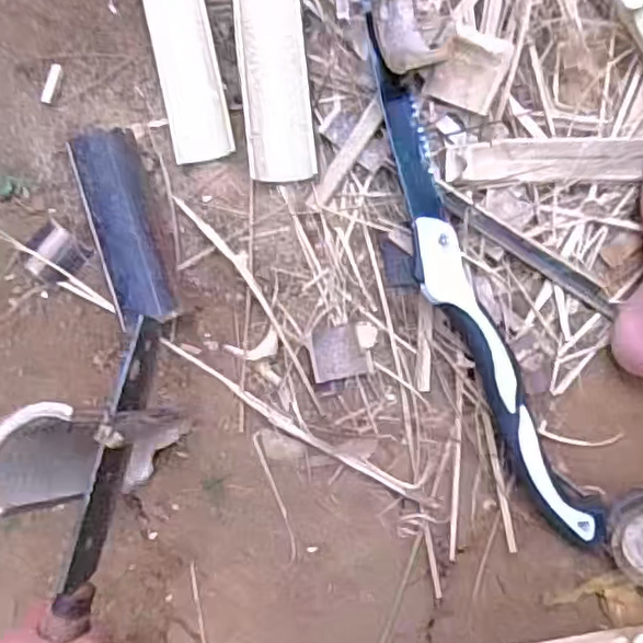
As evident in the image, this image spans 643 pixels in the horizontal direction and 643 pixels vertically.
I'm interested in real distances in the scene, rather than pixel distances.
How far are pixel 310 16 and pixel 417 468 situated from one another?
0.444 m

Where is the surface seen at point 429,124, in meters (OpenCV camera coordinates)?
(0.105, -0.190, 0.661)

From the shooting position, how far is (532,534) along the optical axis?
0.647 meters

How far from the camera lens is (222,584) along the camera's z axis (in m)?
0.671

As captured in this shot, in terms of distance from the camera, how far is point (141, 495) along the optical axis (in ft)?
2.218

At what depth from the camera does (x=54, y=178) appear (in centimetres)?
69.2

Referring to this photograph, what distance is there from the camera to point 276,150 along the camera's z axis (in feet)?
2.172

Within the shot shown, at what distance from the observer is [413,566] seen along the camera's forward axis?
65.5 cm

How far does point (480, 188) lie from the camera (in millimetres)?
654

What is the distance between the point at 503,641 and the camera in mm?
643

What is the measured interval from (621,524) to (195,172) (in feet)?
1.674

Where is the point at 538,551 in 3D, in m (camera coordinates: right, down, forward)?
(0.203, 0.215, 0.646)

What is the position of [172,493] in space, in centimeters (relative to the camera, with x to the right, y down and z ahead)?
(-14.2, 16.5, 67.6)

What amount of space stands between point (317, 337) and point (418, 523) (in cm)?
19.7

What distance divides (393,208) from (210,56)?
8.70 inches

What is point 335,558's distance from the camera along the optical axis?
0.666 metres

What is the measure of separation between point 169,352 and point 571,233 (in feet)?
1.327

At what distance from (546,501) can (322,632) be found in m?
0.244
